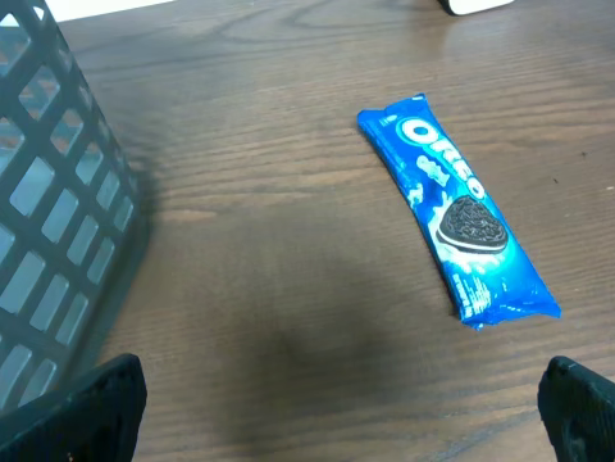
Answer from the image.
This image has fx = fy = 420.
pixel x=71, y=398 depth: 78 mm.
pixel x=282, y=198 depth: 323 mm.
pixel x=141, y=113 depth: 402 mm.
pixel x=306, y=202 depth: 318 mm.
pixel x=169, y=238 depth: 316 mm.
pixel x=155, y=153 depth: 369 mm.
